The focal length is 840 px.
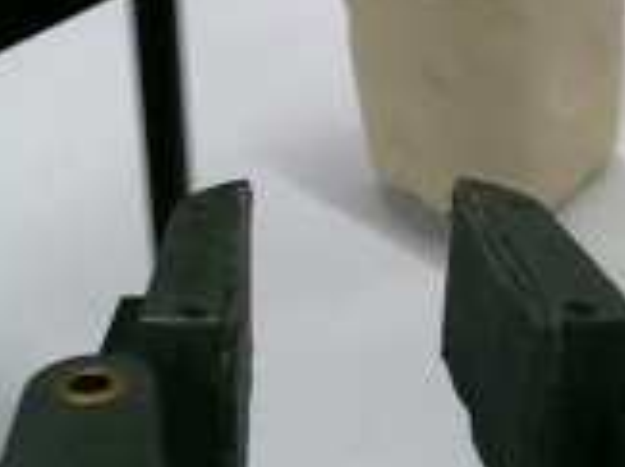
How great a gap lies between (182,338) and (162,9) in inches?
2.69

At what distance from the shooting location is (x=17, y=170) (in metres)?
0.422

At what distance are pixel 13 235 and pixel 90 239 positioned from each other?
41mm

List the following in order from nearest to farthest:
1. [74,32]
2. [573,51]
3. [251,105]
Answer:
1. [573,51]
2. [251,105]
3. [74,32]

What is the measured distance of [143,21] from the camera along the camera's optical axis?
0.414 ft

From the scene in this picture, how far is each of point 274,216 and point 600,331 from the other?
28.5cm

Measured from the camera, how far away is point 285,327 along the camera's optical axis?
0.998 ft

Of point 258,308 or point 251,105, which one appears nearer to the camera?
point 258,308

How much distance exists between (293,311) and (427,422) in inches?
2.76

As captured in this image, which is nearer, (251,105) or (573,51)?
(573,51)

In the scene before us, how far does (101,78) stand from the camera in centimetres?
48.2

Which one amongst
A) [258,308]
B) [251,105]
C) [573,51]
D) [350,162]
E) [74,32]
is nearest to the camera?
[573,51]

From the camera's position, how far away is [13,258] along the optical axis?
0.366 m

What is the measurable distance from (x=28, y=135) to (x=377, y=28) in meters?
0.240

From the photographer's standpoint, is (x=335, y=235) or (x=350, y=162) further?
(x=350, y=162)

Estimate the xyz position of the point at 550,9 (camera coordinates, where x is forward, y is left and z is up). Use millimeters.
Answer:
(260, -74, 70)

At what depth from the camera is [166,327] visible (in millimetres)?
74

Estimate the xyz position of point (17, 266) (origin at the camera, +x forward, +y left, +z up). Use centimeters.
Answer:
(36.1, 13.0, -1.4)

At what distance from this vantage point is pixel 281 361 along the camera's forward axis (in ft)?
0.958

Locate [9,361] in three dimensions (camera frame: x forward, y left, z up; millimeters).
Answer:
(316, 116, -49)

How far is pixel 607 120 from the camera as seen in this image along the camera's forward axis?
31.3 centimetres

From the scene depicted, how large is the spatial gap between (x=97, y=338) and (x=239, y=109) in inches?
6.24

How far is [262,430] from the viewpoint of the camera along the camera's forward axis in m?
0.271
